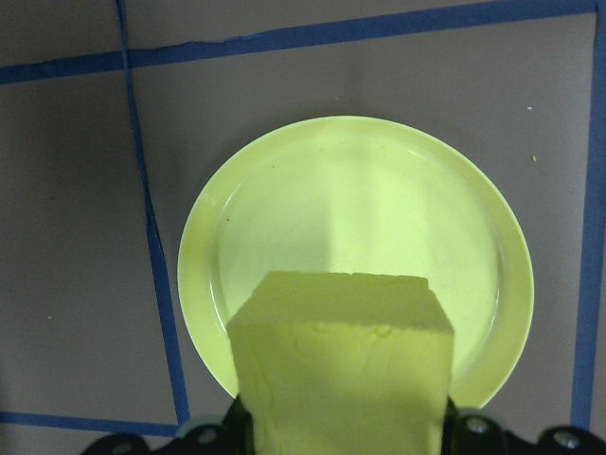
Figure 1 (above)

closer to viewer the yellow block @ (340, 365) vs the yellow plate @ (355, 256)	The yellow block
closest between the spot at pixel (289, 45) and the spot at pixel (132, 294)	The spot at pixel (289, 45)
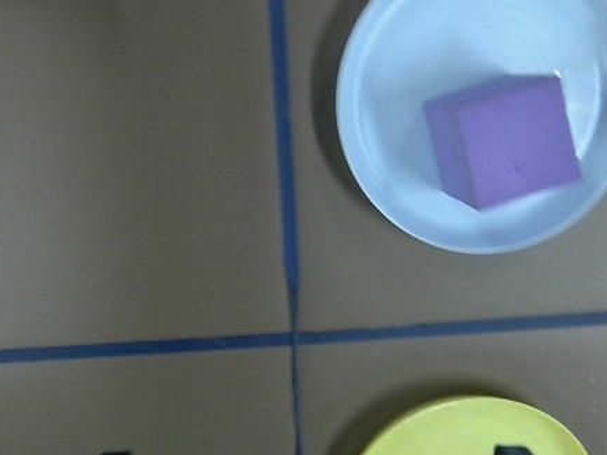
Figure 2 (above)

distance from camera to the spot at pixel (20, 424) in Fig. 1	327 millimetres
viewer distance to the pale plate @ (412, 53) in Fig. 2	399 millimetres
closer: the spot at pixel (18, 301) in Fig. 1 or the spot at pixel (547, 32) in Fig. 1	The spot at pixel (547, 32) in Fig. 1
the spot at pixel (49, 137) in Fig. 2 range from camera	395 millimetres
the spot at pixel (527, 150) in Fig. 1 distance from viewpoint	213 millimetres
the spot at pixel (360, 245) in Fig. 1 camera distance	237 millimetres
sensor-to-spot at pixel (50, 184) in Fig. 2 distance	402 millimetres
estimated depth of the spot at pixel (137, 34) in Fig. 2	386 millimetres
